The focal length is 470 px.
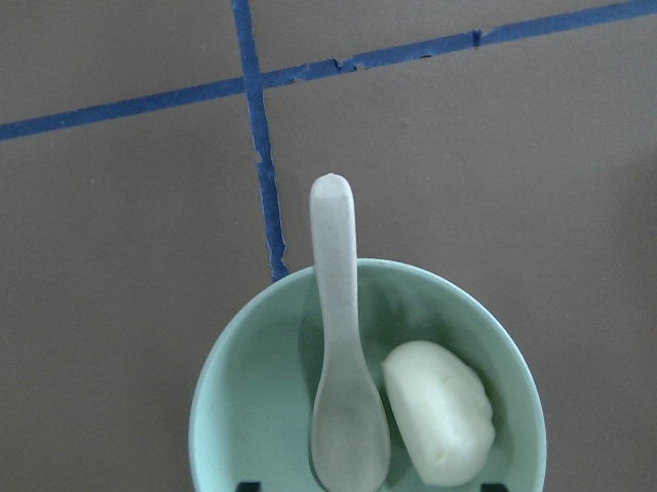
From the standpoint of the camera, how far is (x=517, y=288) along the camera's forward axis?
0.792ft

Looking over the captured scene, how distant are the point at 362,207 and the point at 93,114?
0.165 metres

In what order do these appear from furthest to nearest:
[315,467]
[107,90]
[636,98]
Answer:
[107,90] > [636,98] > [315,467]

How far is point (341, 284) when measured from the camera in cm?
19.3

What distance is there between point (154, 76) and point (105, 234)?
0.095 meters

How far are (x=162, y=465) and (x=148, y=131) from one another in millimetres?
180

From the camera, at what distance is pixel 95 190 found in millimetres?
267

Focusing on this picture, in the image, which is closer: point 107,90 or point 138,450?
point 138,450

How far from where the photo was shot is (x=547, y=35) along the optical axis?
260 millimetres

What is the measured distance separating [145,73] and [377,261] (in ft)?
0.609

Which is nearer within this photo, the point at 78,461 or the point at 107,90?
the point at 78,461

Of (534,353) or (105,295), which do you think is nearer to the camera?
(534,353)

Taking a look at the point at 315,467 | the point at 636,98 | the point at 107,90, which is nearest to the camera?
the point at 315,467

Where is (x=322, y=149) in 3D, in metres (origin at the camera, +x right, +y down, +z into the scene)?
(-0.004, -0.052, 0.260)

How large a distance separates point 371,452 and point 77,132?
0.237 metres

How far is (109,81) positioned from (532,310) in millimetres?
266

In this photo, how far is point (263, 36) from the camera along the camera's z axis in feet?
0.896

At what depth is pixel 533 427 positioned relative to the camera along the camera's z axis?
0.613ft

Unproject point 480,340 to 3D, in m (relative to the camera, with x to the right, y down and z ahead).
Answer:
(0.064, 0.041, 0.202)

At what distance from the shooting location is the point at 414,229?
0.820 ft

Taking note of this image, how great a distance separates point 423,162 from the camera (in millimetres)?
255

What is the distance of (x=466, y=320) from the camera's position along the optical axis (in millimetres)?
202

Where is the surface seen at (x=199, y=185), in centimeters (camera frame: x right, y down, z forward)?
(-7.2, -3.3, 26.3)
